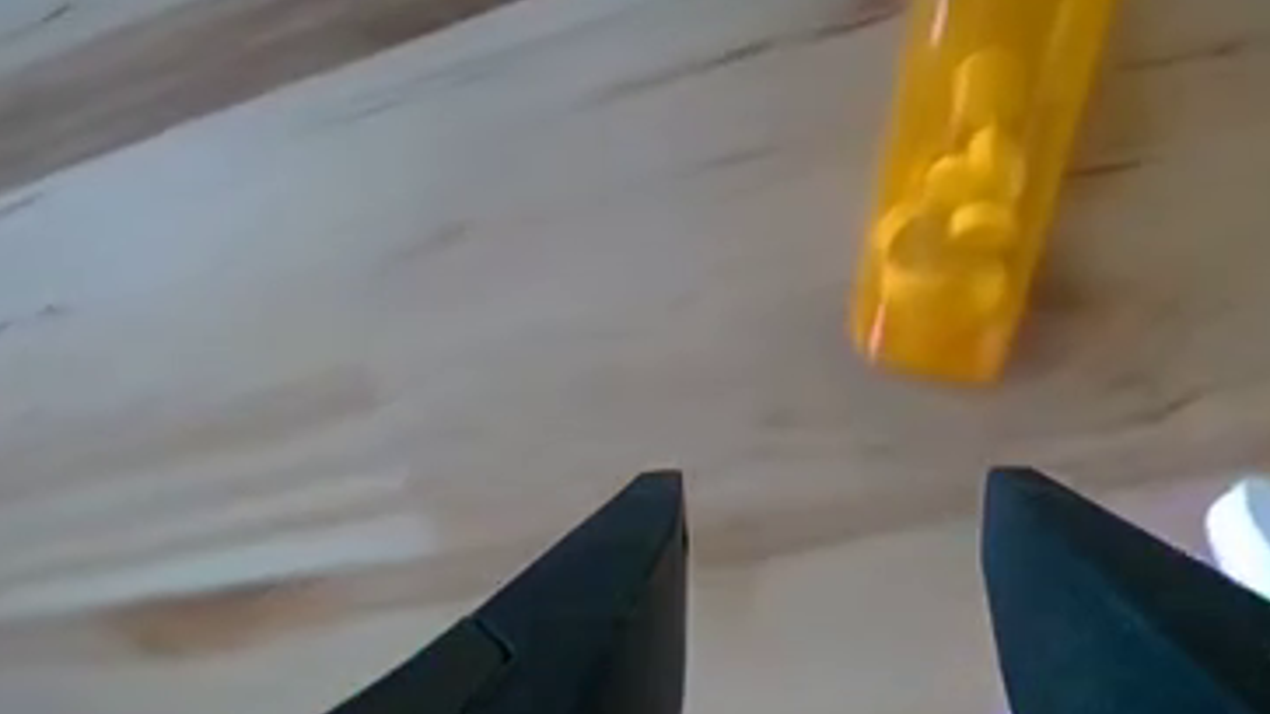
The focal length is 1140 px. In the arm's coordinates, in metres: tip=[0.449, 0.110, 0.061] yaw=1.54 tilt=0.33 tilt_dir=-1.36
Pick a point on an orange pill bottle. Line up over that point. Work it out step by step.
Orange pill bottle: pixel (981, 162)
Spot straight below the gripper: (945, 310)
Error right in the image ≈ 0.003 m
Error up in the image ≈ 0.020 m
Image right, in the arm's axes = (cos(yaw), sin(yaw)) = (cos(1.54), sin(1.54)) = (0.031, 1.000)
Image up, in the arm's axes = (-sin(yaw), cos(yaw)) = (-1.000, 0.031)
Move = error right × image right + error up × image up = 0.003 × (0.031, 1.000) + 0.020 × (-1.000, 0.031) = (-0.020, 0.004) m
New position = tip + move = (0.449, 0.110) + (-0.020, 0.004) = (0.429, 0.114) m
Distance to move = √((-0.020)² + 0.004²) = 0.02040 m
Lined up before the move (within 0.02 m)? 0.02040 ≥ 0.02, so no
